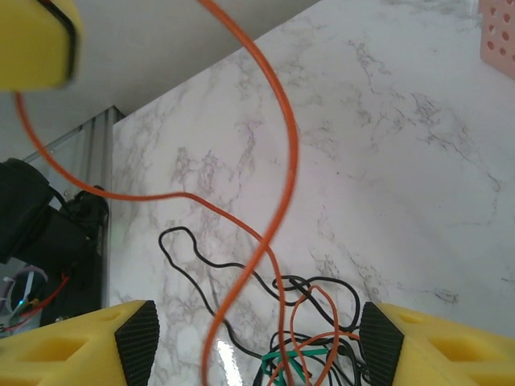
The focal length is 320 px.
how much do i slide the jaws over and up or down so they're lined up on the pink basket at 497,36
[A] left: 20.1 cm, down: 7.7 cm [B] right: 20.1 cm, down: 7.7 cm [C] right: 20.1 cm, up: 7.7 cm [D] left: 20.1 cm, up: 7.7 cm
[C]
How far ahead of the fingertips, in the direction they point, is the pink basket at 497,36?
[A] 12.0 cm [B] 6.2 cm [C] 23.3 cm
[C]
